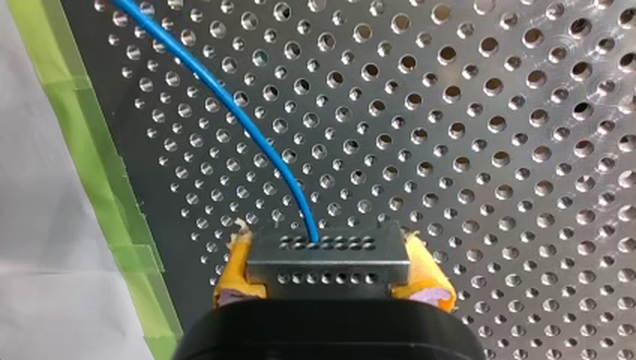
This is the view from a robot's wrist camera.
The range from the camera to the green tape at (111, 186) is 33.0 cm.
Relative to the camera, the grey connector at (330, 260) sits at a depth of 11.0 cm.
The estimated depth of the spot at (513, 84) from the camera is 22.9 cm.
